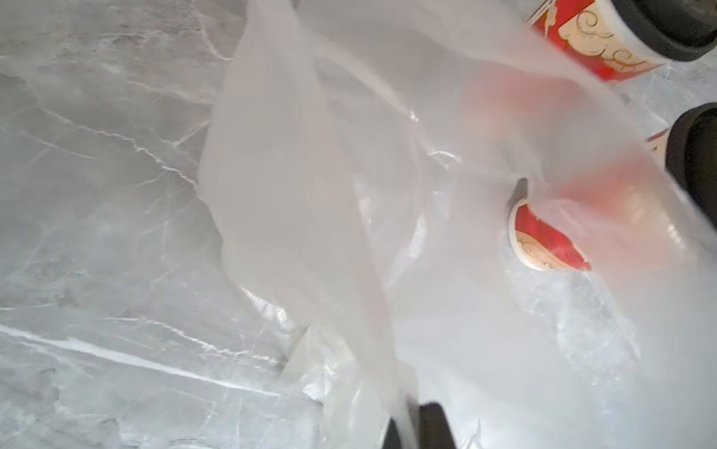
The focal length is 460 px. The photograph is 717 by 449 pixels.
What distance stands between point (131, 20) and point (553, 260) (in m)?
0.335

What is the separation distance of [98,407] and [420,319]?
0.638ft

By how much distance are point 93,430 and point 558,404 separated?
1.016ft

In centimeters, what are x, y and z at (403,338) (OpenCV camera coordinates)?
(3.4, 7.3, 33.0)

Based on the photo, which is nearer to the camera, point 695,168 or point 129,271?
point 695,168

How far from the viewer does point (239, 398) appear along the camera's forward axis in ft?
0.992

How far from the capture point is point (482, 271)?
35.6 cm

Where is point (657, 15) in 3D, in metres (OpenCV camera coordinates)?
(0.157, -0.102, 0.213)

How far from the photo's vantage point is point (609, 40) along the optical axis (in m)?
0.238

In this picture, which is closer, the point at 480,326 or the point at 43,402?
the point at 43,402

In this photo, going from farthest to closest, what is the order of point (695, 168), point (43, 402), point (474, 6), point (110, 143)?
point (474, 6), point (110, 143), point (43, 402), point (695, 168)

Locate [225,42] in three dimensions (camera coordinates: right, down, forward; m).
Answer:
(-0.092, -0.122, 0.328)

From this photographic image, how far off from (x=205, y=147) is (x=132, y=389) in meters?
0.138

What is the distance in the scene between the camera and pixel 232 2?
33.3 centimetres

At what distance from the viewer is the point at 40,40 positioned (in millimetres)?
297

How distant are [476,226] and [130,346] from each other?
24.2 cm

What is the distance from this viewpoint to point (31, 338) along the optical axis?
10.96 inches

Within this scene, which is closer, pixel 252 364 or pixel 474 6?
pixel 252 364

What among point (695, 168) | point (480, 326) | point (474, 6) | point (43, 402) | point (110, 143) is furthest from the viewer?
point (474, 6)

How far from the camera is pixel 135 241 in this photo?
11.70 inches

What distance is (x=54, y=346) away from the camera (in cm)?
28.1

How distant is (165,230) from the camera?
0.993ft

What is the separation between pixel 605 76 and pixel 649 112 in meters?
0.232
